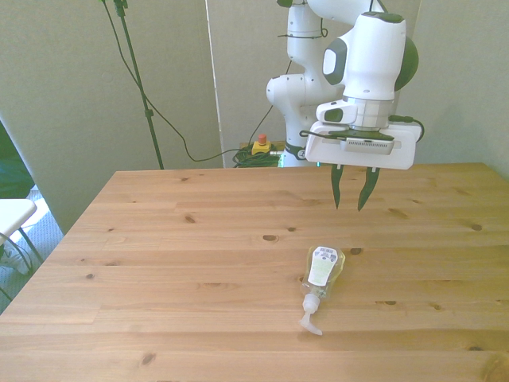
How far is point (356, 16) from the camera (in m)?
0.69
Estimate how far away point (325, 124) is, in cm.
56.3
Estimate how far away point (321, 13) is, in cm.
71.4
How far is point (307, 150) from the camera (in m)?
0.59
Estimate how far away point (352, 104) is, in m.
0.54
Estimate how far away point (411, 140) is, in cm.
56.0
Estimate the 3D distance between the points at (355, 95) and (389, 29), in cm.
10.6
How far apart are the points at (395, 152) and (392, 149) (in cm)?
0.9
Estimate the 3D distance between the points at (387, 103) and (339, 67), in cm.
10.6
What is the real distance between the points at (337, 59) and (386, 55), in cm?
9.1
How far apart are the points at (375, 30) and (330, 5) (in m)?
0.26
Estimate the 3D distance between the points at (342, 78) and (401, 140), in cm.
15.3
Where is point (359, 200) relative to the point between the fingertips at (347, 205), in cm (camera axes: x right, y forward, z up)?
1.8, -1.9, 1.0
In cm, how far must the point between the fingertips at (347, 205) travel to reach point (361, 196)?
3.7
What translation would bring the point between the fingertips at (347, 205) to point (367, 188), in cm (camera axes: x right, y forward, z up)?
2.9, -3.3, 3.6
